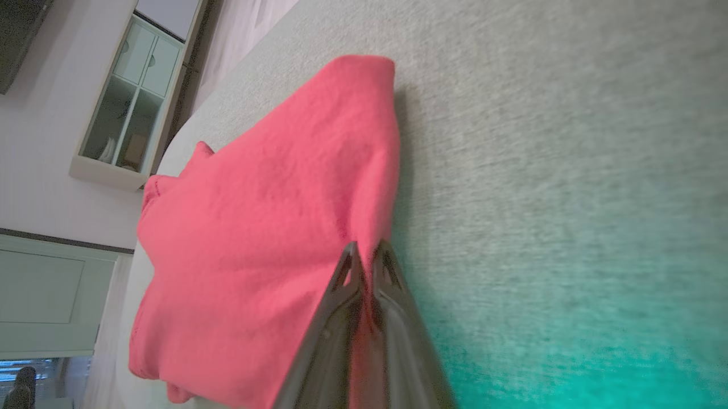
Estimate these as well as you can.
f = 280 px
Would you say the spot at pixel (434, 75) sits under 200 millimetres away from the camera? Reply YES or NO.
YES
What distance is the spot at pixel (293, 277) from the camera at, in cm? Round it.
Depth: 10 centimetres.
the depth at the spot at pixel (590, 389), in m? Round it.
The camera is 0.06 metres from the spot at pixel (590, 389).
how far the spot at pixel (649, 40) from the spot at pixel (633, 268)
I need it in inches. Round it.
roughly 2 inches
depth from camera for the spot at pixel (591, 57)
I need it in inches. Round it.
Looks like 3 inches.
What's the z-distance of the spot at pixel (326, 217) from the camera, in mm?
Approximately 100 millimetres.
